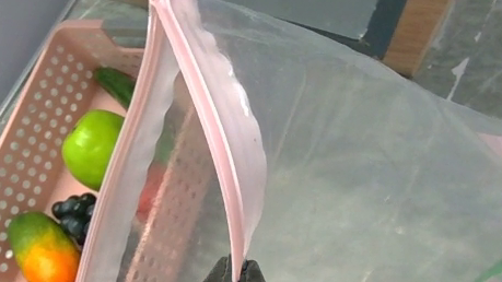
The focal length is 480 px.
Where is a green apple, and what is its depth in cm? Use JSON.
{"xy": [88, 149], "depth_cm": 44.2}
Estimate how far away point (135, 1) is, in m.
0.598
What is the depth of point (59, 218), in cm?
47.1
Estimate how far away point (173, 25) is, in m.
0.122
